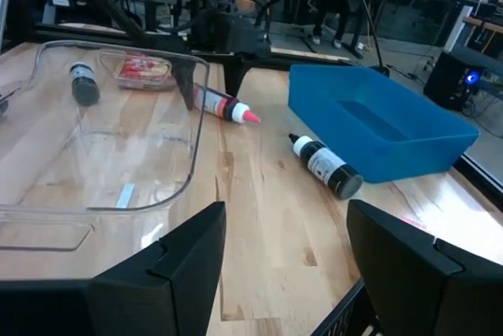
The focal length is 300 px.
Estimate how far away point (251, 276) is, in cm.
25.0
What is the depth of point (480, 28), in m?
3.257
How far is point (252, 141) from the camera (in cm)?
42.5
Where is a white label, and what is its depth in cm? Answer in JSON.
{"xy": [325, 161], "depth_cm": 35.5}
